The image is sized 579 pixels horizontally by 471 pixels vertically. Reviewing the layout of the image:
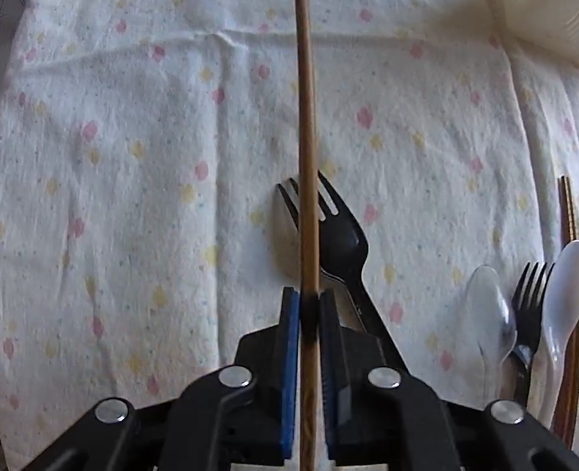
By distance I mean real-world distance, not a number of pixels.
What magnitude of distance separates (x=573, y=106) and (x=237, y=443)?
27.4 cm

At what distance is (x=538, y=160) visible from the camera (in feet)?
0.644

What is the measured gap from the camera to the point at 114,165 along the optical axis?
0.595 ft

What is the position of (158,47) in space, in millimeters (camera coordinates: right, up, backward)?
(-73, 101, -190)

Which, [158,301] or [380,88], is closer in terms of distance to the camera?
[158,301]

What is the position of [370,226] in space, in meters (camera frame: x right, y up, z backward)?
(0.039, 0.004, -0.186)

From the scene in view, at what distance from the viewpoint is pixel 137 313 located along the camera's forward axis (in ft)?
0.567

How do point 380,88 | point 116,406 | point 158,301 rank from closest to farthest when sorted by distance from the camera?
point 116,406, point 158,301, point 380,88

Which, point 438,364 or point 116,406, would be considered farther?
point 438,364

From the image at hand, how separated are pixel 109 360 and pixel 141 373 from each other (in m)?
0.017

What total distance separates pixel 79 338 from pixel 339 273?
0.130 m

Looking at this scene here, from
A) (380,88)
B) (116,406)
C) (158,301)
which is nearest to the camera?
(116,406)

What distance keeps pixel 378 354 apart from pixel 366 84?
0.500ft

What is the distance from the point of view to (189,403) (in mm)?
72

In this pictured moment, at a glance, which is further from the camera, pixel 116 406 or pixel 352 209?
pixel 352 209

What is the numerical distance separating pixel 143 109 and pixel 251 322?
0.392 ft

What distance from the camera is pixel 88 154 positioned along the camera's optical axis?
181mm

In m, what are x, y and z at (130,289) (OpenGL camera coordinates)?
(-0.074, -0.026, -0.174)

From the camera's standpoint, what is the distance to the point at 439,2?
20.7cm

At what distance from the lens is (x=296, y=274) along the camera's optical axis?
181 mm

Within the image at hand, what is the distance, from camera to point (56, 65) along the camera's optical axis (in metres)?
0.185

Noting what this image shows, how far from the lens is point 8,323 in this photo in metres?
0.166
